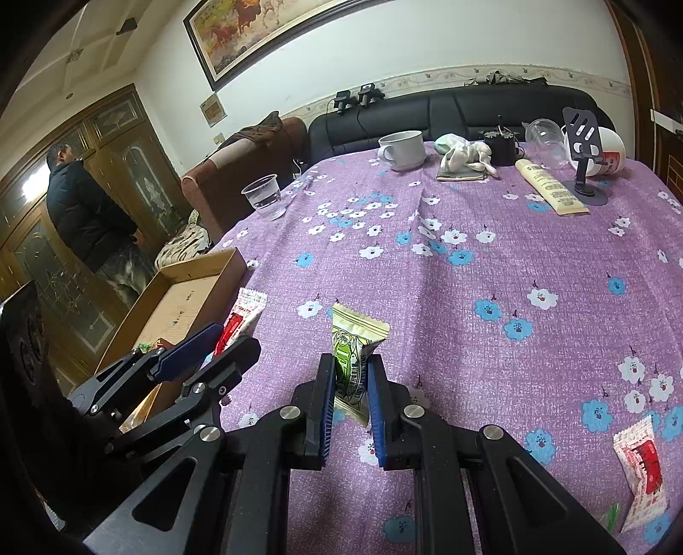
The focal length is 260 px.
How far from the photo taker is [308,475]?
0.461 ft

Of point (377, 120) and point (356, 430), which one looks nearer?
point (356, 430)

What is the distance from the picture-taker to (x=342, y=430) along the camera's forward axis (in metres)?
0.16

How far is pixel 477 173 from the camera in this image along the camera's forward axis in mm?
349

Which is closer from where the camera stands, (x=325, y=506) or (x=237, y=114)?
(x=325, y=506)

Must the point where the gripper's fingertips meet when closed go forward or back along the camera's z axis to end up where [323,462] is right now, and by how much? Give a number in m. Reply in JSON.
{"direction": "back", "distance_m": 0.064}

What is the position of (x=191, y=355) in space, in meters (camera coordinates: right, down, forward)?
(-0.101, 0.040, 0.145)

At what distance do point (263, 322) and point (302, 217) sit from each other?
22.7cm

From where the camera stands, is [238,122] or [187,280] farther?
[238,122]

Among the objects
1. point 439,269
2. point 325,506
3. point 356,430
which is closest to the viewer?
point 325,506

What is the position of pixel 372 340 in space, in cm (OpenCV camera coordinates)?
(1.0, 2.1, 11.3)

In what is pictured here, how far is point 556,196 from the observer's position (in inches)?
9.21

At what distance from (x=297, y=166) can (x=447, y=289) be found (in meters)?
1.60

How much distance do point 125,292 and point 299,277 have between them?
119.22 inches

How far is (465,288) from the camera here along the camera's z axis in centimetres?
21.0

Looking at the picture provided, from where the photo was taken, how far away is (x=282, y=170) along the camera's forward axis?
1.53 metres

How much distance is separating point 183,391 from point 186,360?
0.141ft

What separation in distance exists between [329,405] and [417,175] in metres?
0.44

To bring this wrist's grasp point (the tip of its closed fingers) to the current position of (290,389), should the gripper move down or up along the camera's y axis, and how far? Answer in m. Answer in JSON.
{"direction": "down", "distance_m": 0.040}

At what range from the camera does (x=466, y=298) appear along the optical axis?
20.3cm

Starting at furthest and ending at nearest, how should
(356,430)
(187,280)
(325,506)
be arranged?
(187,280), (356,430), (325,506)

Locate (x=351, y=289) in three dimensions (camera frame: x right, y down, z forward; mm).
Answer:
(3, -4, 260)

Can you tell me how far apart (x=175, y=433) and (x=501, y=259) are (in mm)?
277

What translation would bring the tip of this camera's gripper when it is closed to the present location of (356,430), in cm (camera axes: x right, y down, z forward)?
(0.4, 5.4, 2.7)

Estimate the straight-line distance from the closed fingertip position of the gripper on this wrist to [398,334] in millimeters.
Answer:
82

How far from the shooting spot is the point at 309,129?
4.944ft

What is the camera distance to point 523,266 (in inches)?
7.97
